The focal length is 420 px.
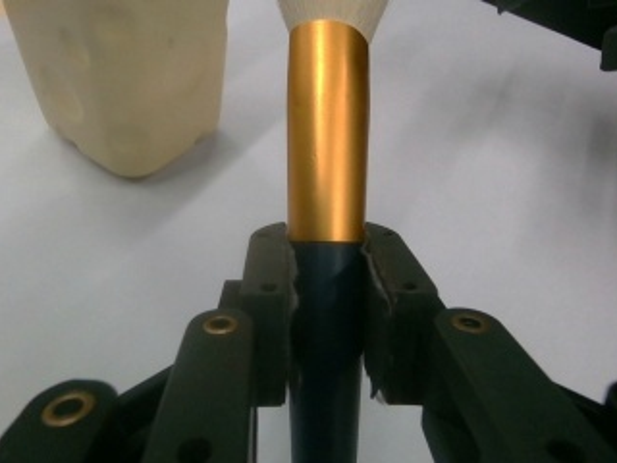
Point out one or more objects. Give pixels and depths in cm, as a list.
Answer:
- makeup brush (330,145): 7.6 cm

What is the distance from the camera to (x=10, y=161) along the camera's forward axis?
21.6 centimetres

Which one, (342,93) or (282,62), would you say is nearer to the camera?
(342,93)

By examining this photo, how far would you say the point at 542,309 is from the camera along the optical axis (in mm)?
238

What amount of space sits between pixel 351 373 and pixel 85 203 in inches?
7.31

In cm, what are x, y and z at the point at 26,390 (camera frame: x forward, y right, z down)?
(15.5, -11.0, 6.2)

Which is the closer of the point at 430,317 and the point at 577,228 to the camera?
the point at 430,317

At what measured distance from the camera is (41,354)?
0.537 ft

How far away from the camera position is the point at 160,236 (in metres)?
0.211

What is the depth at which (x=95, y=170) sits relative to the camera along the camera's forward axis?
0.739 ft

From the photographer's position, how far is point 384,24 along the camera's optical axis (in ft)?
1.351

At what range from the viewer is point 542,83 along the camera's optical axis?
0.402m

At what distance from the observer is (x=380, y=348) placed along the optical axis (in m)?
0.072

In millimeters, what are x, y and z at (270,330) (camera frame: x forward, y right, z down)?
(68, -6, 16)

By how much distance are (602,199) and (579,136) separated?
0.245ft

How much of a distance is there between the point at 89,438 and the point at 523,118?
38.8cm

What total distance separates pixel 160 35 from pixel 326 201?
13.7 cm

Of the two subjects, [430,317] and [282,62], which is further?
[282,62]
